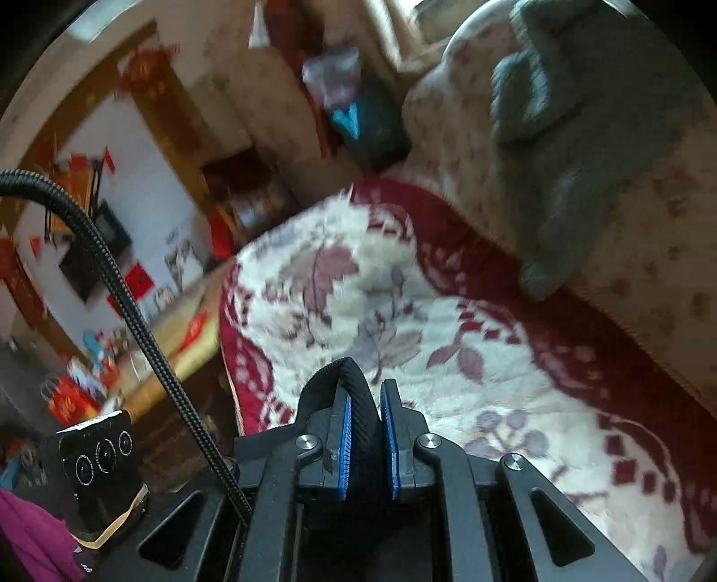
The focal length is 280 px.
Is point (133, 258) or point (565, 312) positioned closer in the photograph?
point (565, 312)

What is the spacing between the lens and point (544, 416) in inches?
8.00

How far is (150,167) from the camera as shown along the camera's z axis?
1.224 m

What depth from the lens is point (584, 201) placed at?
214 mm

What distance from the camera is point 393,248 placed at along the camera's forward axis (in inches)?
17.49

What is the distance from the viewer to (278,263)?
0.511 meters

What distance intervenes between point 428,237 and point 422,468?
42.1cm

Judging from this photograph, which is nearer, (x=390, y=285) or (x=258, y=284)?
(x=390, y=285)

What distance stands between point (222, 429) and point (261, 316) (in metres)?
0.514

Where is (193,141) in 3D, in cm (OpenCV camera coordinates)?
(-102.3, -108.4, 121.4)

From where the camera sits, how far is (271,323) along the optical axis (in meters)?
0.444

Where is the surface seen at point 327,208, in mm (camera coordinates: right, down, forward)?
(-78, -259, 619)

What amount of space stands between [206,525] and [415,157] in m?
0.801

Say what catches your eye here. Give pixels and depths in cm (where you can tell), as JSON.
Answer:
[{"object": "pants", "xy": [359, 403], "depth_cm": 11.1}, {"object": "cable", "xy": [112, 278]}, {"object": "blanket", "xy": [403, 323], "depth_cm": 41.3}]

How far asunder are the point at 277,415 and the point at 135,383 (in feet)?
2.372

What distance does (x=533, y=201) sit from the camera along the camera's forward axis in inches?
11.73

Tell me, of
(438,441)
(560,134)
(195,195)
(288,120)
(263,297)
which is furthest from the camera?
(195,195)

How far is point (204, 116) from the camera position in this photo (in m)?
1.132
